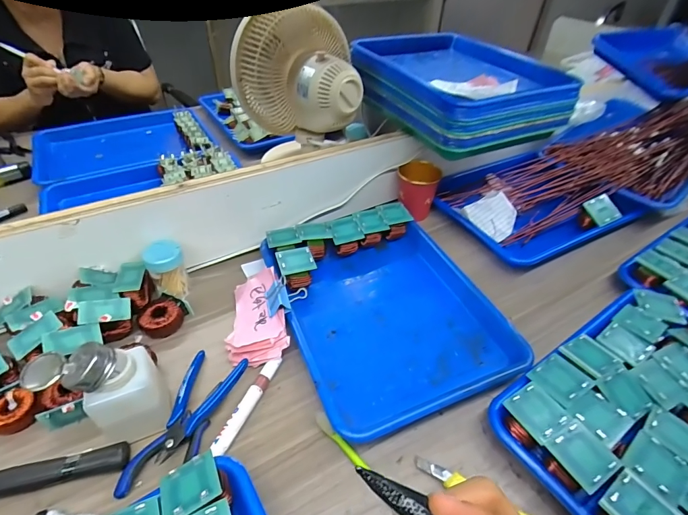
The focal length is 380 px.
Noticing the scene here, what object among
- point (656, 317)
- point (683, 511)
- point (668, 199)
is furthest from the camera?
point (668, 199)

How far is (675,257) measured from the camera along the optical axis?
56.7 cm

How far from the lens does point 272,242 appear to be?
1.749 ft

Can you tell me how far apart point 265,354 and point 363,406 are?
0.409 feet

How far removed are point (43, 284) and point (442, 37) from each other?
83.5cm

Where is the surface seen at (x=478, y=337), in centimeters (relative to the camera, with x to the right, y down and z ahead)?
(17.1, 10.1, 47.8)

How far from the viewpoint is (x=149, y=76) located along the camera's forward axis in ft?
3.530

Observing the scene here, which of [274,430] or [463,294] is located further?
[463,294]

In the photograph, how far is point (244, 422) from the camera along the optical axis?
0.386m

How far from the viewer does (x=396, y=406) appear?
404 millimetres

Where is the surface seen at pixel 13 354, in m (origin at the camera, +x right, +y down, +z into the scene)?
(-0.345, 0.102, 0.392)

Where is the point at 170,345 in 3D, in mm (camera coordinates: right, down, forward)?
(-214, 109, 465)

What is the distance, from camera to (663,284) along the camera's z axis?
531 mm

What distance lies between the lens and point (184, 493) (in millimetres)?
298

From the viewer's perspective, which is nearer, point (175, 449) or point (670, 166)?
point (175, 449)

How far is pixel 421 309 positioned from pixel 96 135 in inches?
32.99

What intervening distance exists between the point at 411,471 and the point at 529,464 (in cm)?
10.7

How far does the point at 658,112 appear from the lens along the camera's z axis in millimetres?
941

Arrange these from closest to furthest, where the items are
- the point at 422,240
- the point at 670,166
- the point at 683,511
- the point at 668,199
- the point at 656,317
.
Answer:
the point at 683,511 → the point at 656,317 → the point at 422,240 → the point at 668,199 → the point at 670,166

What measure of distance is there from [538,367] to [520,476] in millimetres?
107

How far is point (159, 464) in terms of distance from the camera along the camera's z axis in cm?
34.9

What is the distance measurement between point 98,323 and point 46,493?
160 mm

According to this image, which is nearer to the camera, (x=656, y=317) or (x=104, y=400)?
(x=104, y=400)
